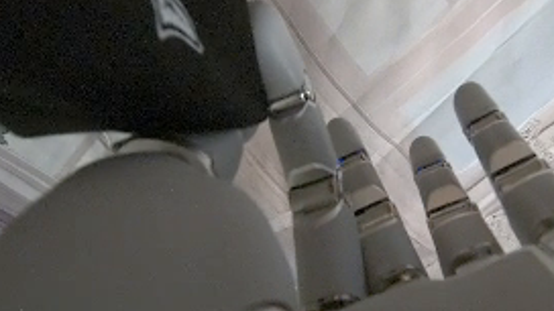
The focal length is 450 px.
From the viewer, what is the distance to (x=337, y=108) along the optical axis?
0.36m

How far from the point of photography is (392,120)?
1.176 ft

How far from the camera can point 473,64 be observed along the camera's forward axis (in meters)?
0.33

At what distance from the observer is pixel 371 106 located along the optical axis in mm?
354

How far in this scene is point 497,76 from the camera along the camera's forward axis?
330 mm

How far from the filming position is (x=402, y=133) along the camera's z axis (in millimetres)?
364

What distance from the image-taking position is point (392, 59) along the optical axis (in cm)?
32.9

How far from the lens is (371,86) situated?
0.34 meters

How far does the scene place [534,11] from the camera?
0.981ft
